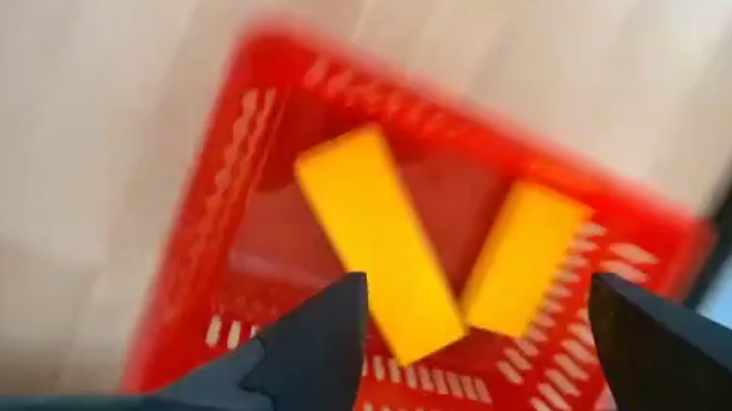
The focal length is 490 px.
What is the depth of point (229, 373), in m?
0.06
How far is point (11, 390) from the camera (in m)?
0.17
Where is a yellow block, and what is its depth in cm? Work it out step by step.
Location: (540, 216)
Edges: (486, 243), (552, 278)
Apparent size = sqrt((552 - 486)^2 + (278 - 243)^2) = 75 px
Real size: about 3.0 cm
Depth = focal length * real size / apparent size = 490 * 3.0 / 75 = 19.6 cm
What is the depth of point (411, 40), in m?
0.18
